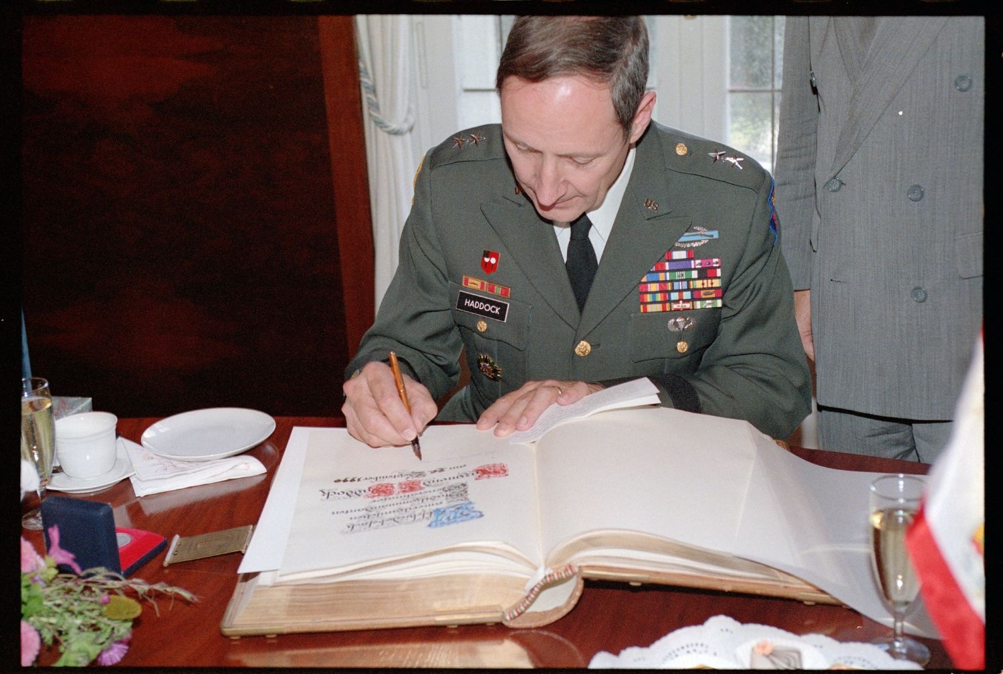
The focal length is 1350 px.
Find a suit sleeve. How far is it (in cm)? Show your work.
Location: (798, 152)
Edge pixels: (798, 16), (798, 289)
Size in pixels = 289 - 16 = 273 px
Real size ~ 43.1 cm
Depth = focal length * real size / size in pixels = 1350 * 43.1 / 273 = 213.1 cm
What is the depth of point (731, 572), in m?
1.371
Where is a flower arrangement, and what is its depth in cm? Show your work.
Location: (79, 607)
Edge pixels: (21, 595), (194, 601)
Size in pixels = sqrt((194 - 21)**2 + (601 - 595)**2) = 173 px
Real size ~ 17.5 cm
Depth = focal length * real size / size in pixels = 1350 * 17.5 / 173 = 136.6 cm
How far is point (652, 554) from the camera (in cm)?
137.3
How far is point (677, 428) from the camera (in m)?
1.599
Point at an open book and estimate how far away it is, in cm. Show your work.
Location: (543, 523)
Edge pixels: (252, 543), (864, 503)
Size in pixels = sqrt((864 - 252)**2 + (543 - 503)**2) = 613 px
Real size ~ 65.1 cm
Depth = focal length * real size / size in pixels = 1350 * 65.1 / 613 = 143.4 cm
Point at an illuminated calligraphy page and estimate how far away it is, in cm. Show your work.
Location: (413, 507)
Edge pixels: (293, 517), (535, 501)
Size in pixels = sqrt((535 - 293)**2 + (517 - 501)**2) = 243 px
Real size ~ 26.9 cm
Depth = focal length * real size / size in pixels = 1350 * 26.9 / 243 = 149.4 cm
